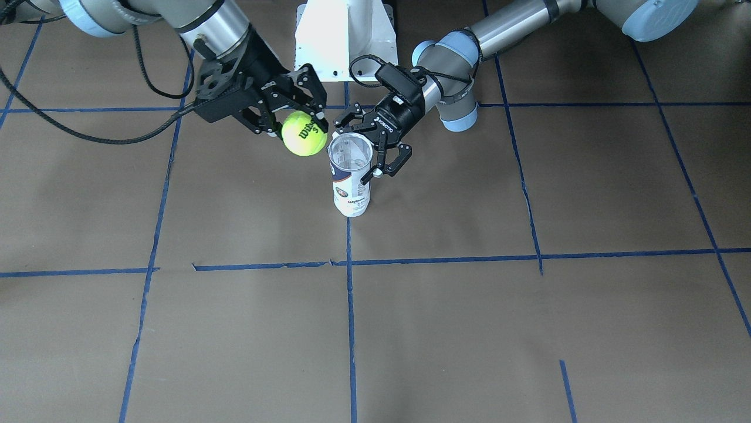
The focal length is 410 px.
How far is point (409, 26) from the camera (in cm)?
111.8
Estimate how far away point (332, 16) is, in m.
0.941
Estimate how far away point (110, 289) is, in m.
0.788
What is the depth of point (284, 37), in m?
1.080
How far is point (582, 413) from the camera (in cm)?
73.4
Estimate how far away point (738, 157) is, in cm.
98.7
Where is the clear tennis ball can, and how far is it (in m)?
(350, 154), 0.772 m
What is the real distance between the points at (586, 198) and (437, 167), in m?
0.344
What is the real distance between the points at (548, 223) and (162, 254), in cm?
81.6
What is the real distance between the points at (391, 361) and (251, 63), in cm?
55.7
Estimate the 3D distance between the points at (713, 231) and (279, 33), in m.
1.152
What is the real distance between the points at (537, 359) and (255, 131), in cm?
65.0
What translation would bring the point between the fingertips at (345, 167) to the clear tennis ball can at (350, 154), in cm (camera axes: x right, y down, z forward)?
0.6, -3.0, 5.2
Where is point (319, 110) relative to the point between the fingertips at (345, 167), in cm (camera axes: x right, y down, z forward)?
-2.8, -6.8, -12.6
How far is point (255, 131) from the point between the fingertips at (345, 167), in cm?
17.3
